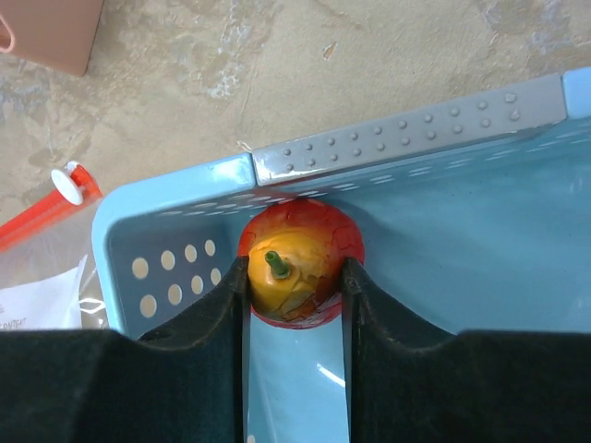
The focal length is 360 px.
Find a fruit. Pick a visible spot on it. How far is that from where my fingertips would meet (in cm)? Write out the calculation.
Where the fingertips would meet: at (298, 264), depth ~ 15.0 cm
Fruit: at (300, 245), depth ~ 12.6 cm
Forward = object depth - fingertip depth = 12.6 - 15.0 = -2.4 cm
Right of the fingertips ~ 0.1 cm
Down from the fingertips ~ -0.9 cm
Total distance = sqrt(forward**2 + right**2 + down**2) = sqrt((-2.4)**2 + 0.1**2 + (-0.9)**2) = 2.6 cm
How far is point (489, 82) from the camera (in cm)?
16.0
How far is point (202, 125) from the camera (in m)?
0.200
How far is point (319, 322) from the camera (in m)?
0.141
